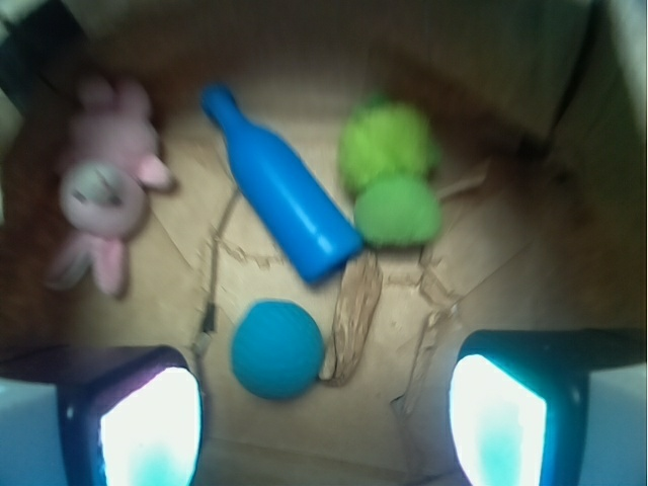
From the lens, the surface at (218, 305) is about 168 millimeters away.
The surface at (321, 155) sits 178 millimeters from the camera.
The distance between the lens and the surface at (307, 126) is 181 millimeters.
Measured point to point, the surface at (214, 432) and the surface at (321, 155) are 149 millimeters apart.
The distance from the camera to the surface at (214, 432) is 155 millimeters.
The camera depth at the surface at (382, 366) is 157 millimeters.
The surface at (53, 206) is at a depth of 154 millimeters.
In this image, the depth of the surface at (231, 453) is roughly 153 millimeters.
